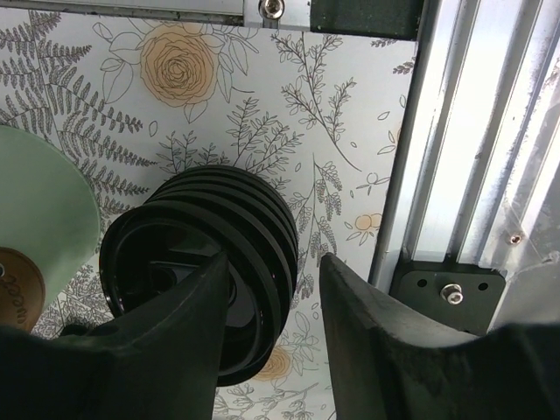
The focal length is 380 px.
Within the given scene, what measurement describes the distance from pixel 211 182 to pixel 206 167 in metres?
0.027

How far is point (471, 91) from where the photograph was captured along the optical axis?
0.662ft

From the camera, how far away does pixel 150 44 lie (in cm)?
19.3

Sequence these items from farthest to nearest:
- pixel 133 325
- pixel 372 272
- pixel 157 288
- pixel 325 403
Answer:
pixel 325 403 > pixel 372 272 > pixel 157 288 > pixel 133 325

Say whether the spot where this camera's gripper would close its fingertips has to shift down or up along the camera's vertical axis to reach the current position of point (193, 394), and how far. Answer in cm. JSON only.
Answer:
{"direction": "down", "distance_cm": 2.1}

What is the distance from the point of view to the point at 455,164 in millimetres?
219

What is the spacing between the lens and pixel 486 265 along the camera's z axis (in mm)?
245

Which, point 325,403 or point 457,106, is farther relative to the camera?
point 325,403

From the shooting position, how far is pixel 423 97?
204 millimetres

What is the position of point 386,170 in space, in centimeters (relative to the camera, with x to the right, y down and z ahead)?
(6.2, -2.3, 22.1)

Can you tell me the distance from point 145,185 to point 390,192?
0.484 ft

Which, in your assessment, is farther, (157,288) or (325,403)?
(325,403)

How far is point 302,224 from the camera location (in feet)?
0.776

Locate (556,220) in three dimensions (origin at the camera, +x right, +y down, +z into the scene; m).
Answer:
(0.170, 0.007, 0.231)

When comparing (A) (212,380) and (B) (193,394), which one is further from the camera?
(A) (212,380)

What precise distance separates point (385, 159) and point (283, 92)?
6.9 cm

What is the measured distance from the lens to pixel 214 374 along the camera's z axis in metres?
0.111

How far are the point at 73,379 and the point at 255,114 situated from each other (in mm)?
181

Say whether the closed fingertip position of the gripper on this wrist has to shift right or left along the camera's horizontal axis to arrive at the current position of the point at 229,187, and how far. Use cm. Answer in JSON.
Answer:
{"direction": "left", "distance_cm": 2.1}

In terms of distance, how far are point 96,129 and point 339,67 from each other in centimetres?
13.7

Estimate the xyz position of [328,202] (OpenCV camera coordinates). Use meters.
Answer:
(0.029, -0.004, 0.230)

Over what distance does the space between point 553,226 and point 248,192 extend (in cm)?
19.1

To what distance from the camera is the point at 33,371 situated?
3.5cm

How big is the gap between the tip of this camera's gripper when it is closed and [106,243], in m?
0.078

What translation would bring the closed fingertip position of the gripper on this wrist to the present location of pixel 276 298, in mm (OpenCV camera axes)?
(1, 16, 6)

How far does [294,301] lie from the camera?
261 mm

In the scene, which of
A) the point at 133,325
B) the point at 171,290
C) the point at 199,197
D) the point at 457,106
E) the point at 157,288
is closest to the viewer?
the point at 133,325
